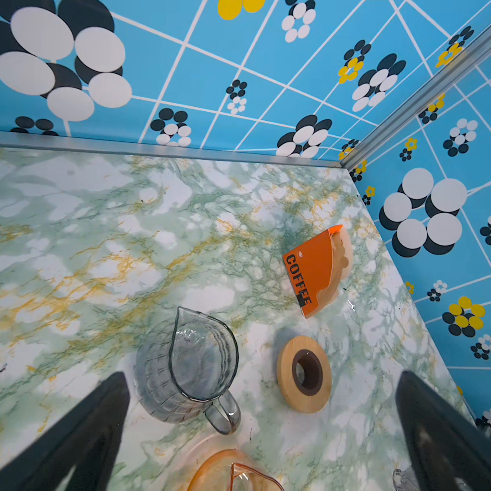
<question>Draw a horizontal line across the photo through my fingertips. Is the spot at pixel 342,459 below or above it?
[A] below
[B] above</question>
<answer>A</answer>
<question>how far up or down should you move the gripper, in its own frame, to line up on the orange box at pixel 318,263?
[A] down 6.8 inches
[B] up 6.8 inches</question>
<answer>A</answer>
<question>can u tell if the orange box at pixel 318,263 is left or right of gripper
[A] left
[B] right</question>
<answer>B</answer>
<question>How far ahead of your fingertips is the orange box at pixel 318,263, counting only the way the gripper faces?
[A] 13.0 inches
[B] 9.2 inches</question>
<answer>A</answer>
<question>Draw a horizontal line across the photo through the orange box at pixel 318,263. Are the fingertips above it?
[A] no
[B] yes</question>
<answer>A</answer>
